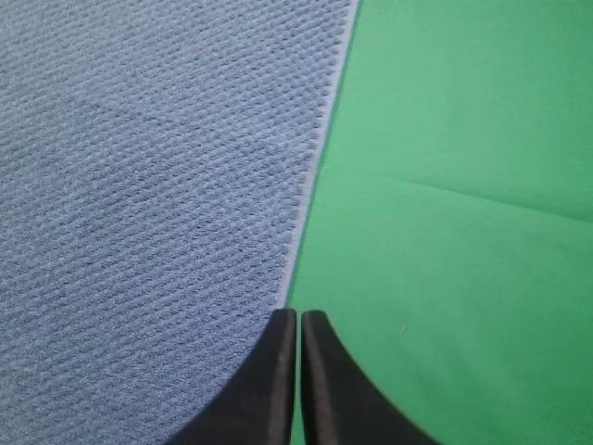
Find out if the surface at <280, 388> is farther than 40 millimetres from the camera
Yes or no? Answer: Yes.
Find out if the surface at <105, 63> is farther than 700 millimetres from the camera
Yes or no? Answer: No.
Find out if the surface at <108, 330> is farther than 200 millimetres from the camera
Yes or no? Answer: Yes.
